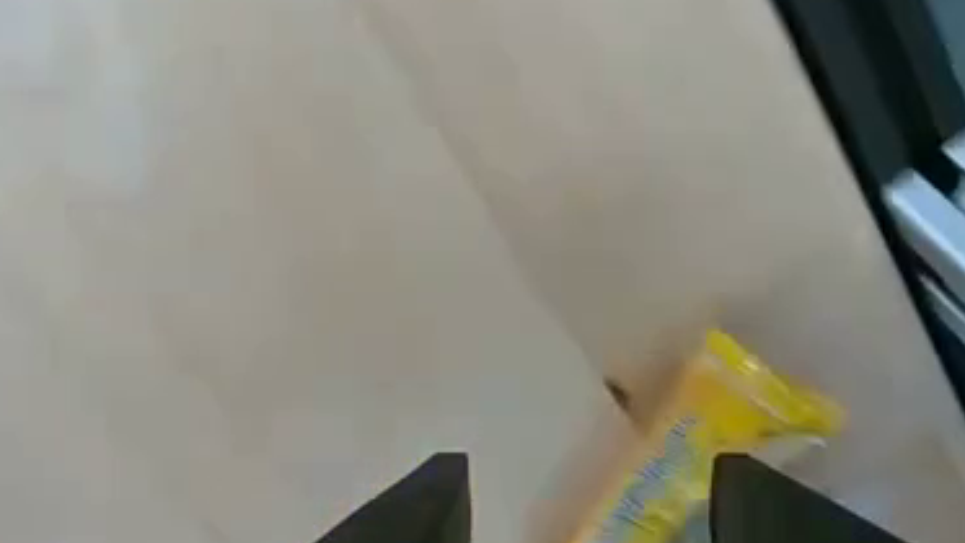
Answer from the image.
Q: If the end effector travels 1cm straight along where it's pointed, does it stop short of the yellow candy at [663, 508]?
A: yes
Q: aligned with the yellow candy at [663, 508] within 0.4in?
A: no
